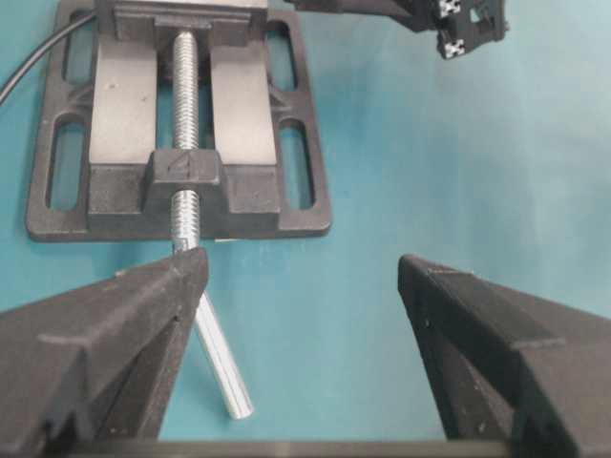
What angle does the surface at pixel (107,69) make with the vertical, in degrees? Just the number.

89

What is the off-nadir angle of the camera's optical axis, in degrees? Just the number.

33

